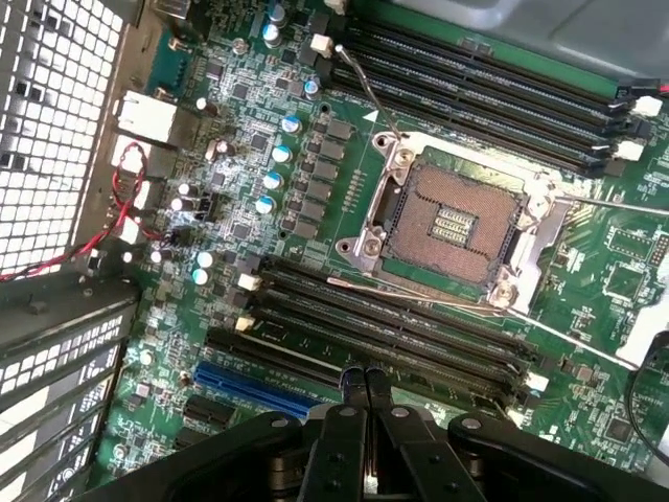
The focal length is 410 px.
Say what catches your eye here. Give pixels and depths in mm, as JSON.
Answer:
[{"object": "open silver processor socket", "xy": [452, 225], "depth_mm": 206}]

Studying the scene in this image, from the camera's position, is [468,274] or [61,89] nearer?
[61,89]

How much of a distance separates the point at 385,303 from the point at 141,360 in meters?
0.135

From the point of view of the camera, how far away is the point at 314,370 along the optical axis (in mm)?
208

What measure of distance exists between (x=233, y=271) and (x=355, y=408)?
0.407ft

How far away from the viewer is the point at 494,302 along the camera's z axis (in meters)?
0.206

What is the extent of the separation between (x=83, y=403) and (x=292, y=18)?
0.711 ft

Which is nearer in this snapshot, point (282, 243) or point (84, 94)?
point (84, 94)

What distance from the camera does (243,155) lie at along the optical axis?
0.209 m

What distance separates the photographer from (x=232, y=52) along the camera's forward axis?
0.670 feet

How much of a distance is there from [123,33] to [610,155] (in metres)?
0.220

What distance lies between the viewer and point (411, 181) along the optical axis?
20.3cm

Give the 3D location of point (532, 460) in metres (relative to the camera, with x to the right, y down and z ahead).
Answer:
(0.042, 0.043, 0.085)

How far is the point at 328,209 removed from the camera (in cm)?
20.9

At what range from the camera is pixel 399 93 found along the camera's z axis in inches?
7.88

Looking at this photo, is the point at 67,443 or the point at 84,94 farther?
the point at 67,443

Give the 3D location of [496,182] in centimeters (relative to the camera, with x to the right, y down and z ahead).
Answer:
(8.0, -3.6, 20.4)

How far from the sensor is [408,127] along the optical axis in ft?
0.668
